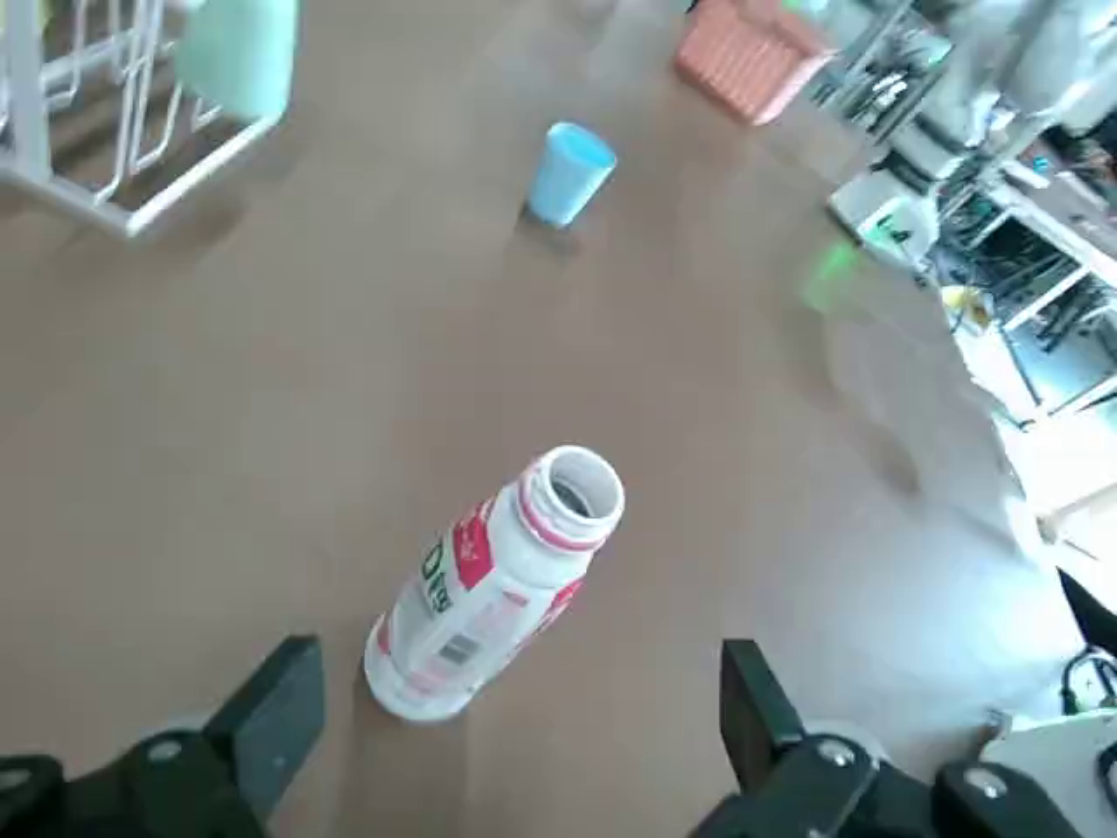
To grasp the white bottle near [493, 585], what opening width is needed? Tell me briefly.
5.9 cm wide.
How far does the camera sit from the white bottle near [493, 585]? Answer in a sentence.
The depth is 26.8 cm.
